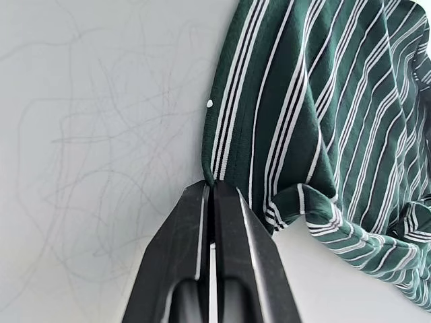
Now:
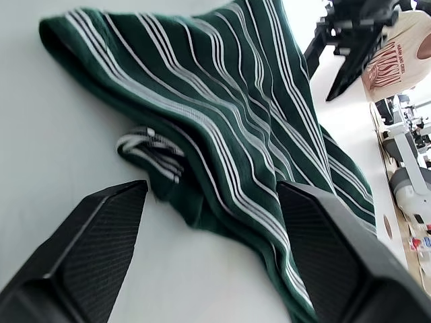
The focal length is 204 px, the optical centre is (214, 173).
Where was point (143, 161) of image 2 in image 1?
moved
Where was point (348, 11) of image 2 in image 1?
out of view
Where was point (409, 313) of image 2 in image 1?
on the gripper
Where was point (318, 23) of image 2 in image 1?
out of view
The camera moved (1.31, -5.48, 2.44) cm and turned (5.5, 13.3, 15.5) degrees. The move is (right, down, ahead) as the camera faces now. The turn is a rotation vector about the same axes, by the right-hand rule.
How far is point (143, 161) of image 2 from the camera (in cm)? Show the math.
Same point in image 1: it moved, so can't triangulate
Depth by eye: about 10.0 cm
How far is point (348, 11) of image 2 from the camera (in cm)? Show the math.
Same point in image 1: out of view, so can't triangulate
Depth by eye: about 21.5 cm
